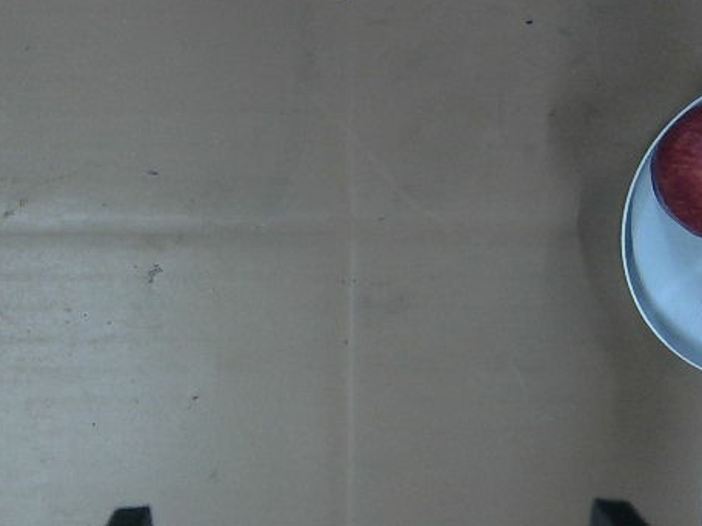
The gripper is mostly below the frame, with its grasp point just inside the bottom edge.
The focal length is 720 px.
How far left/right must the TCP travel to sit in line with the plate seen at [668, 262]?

right by 19.7 cm

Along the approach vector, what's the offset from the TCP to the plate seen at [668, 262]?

about 27.2 cm

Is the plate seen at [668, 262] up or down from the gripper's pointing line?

up

